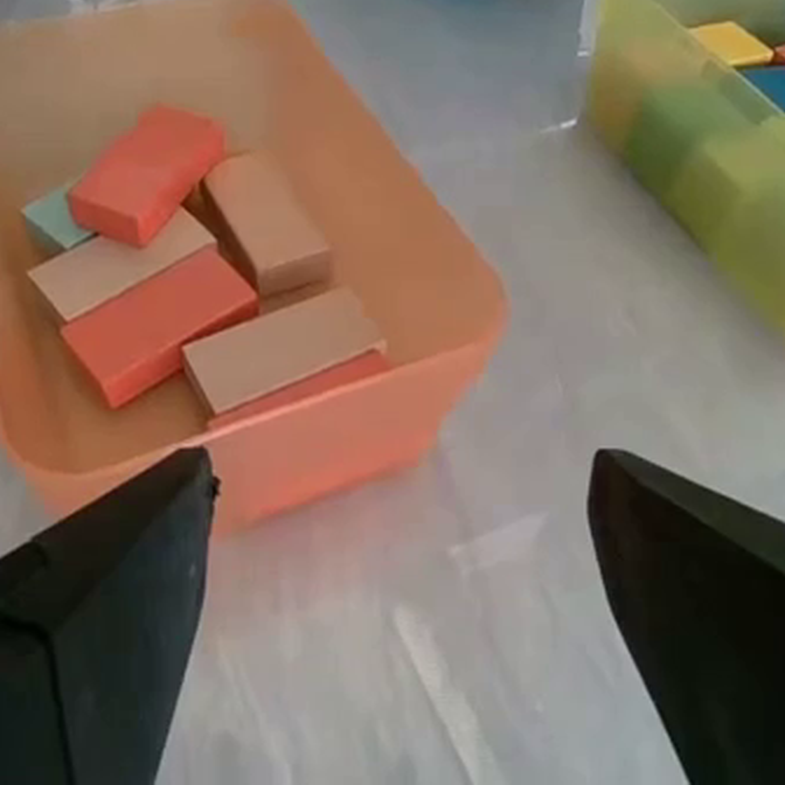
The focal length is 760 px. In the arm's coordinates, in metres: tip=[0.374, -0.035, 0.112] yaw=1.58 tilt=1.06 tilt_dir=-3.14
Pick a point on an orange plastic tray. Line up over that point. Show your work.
Orange plastic tray: at (40, 87)
Going straight down, the gripper lands at: (359, 716)
Offset right in the image ≈ -0.111 m
Offset up in the image ≈ 0.194 m
Image right, in the arm's axes = (cos(yaw), sin(yaw)) = (cos(1.58), sin(1.58)) = (-0.009, 1.000)
Image up, in the arm's axes = (-sin(yaw), cos(yaw)) = (-1.000, -0.009)
Move = offset right · image right + offset up · image up = -0.111 · (-0.009, 1.000) + 0.194 · (-1.000, -0.009) = (-0.193, -0.113) m
Target = tip + move = (0.374, -0.035) + (-0.193, -0.113) = (0.181, -0.148) m
Length of the move = √((-0.193)² + (-0.113)²) = 0.224 m
Lined up before the move (within 0.02 m)? 0.224 ≥ 0.02, so no
